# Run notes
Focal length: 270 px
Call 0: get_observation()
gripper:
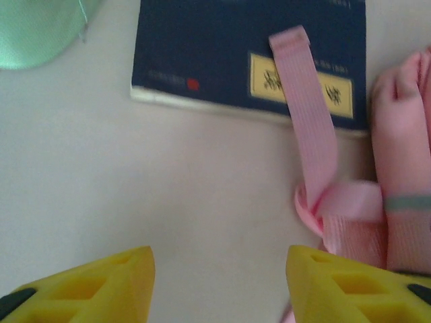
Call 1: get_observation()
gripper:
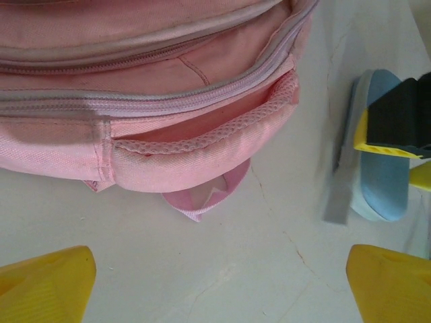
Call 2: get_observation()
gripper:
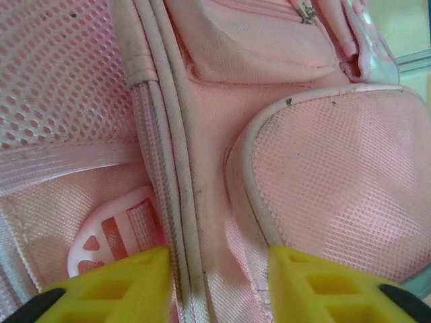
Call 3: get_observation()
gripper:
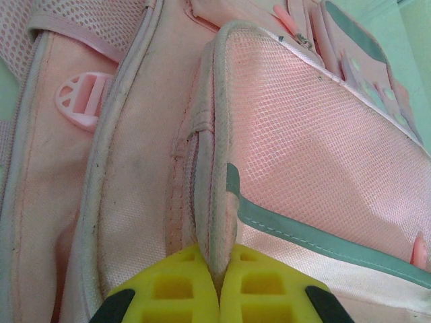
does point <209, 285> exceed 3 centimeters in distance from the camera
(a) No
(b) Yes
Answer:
(b) Yes
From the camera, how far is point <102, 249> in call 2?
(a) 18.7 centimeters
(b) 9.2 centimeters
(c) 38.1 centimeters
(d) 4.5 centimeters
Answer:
(b) 9.2 centimeters
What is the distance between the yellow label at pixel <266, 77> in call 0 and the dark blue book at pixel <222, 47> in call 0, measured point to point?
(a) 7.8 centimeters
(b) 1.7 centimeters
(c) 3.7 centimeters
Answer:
(c) 3.7 centimeters
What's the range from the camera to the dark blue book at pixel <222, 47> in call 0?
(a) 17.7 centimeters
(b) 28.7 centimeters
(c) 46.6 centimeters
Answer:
(a) 17.7 centimeters
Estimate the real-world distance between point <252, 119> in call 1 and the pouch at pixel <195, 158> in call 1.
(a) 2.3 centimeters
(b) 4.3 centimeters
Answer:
(b) 4.3 centimeters
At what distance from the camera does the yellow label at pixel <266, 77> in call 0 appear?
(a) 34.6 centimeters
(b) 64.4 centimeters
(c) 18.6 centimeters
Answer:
(c) 18.6 centimeters
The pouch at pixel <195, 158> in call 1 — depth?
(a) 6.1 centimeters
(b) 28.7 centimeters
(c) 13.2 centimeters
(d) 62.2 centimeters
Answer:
(c) 13.2 centimeters
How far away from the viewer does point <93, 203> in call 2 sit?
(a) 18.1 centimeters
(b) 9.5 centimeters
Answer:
(b) 9.5 centimeters
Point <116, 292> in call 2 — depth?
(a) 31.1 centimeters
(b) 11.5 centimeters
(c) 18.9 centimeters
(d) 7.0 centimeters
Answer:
(d) 7.0 centimeters
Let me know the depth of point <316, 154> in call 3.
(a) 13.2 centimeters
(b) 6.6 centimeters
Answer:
(a) 13.2 centimeters
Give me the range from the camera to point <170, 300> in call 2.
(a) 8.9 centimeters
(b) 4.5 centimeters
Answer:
(a) 8.9 centimeters
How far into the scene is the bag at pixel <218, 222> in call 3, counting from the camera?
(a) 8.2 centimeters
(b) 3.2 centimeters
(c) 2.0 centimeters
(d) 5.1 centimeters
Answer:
(a) 8.2 centimeters
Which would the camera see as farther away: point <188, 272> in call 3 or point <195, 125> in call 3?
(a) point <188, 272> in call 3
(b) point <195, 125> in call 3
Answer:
(b) point <195, 125> in call 3
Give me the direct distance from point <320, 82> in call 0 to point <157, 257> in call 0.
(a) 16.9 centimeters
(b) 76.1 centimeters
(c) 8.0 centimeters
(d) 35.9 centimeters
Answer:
(a) 16.9 centimeters
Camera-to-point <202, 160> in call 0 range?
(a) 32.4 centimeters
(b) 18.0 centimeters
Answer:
(b) 18.0 centimeters
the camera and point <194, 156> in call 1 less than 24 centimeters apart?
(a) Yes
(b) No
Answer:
(a) Yes
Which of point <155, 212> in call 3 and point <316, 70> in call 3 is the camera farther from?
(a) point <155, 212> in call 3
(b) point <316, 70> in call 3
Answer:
(b) point <316, 70> in call 3
